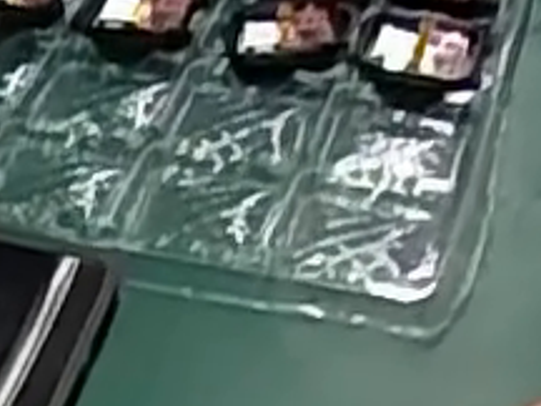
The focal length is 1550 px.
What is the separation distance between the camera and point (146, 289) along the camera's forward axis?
0.515 meters

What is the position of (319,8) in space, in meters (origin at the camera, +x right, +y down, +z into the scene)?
(0.019, -0.075, 0.608)

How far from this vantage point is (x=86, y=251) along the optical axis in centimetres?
51.8

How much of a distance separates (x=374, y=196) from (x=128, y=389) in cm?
10.7

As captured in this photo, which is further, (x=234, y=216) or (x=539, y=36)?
(x=539, y=36)

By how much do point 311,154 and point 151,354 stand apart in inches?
3.73

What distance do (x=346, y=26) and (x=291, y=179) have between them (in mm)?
81

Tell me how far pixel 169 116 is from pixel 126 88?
0.024 metres

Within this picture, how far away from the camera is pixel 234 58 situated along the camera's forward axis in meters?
0.597

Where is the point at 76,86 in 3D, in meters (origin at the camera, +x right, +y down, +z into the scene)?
(-0.074, -0.045, 0.591)

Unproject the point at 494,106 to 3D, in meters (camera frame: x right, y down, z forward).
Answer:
(0.080, -0.035, 0.571)

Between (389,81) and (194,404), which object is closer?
(194,404)

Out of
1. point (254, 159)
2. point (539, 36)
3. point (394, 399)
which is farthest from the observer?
point (539, 36)

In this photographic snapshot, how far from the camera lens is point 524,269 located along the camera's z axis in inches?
20.47

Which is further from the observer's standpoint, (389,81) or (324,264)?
(389,81)

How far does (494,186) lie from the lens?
21.54 inches

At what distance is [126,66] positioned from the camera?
0.600m

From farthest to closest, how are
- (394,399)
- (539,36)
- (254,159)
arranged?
(539,36), (254,159), (394,399)

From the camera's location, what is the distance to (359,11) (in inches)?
23.87

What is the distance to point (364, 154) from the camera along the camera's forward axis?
55.8 centimetres

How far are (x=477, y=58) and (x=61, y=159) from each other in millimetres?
158

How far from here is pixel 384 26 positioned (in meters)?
0.596

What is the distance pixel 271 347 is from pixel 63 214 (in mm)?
88
